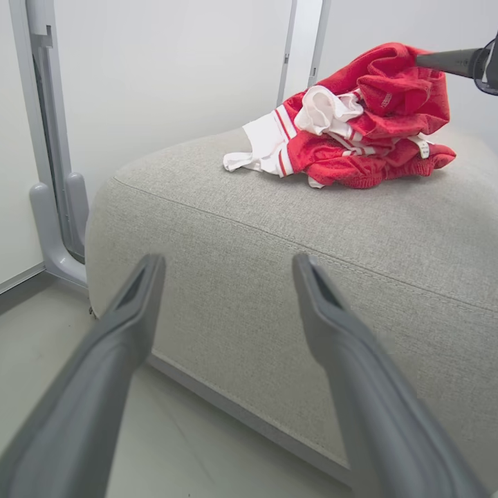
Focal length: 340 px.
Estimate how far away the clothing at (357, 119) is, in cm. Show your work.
Physical size ≈ 22.8 cm
Opposite edges: (250, 142), (447, 101)
Apparent size = √((447 − 250)² + (142 − 101)²) = 201 px
Depth = focal length × physical size / apparent size = 340 × 22.8 / 201 = 38.6 cm
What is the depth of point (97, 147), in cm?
71.8
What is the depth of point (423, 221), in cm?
33.1
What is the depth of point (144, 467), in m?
0.440
